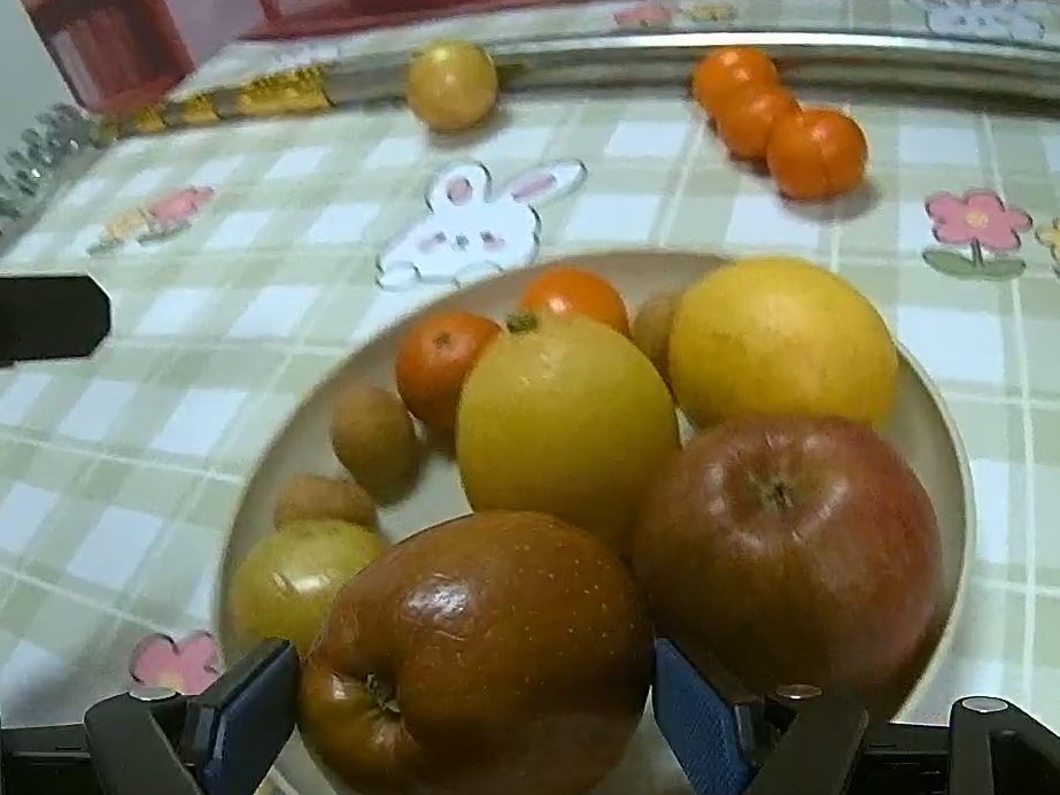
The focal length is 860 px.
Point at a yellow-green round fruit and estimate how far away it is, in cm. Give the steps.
Pixel: (283, 588)
Opposite edges: (238, 652), (340, 520)
Span in the image = sqrt((340 - 238)**2 + (652 - 520)**2) = 167 px
Physical span ~ 4.2 cm
Distance = focal length * physical span / span in the image = 860 * 4.2 / 167 = 21.6 cm
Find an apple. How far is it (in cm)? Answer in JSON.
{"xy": [787, 541], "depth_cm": 15.2}
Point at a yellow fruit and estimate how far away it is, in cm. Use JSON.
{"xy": [767, 334], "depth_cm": 19.4}
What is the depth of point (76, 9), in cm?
81.7
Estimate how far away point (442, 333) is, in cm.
25.6
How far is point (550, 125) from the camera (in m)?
0.401
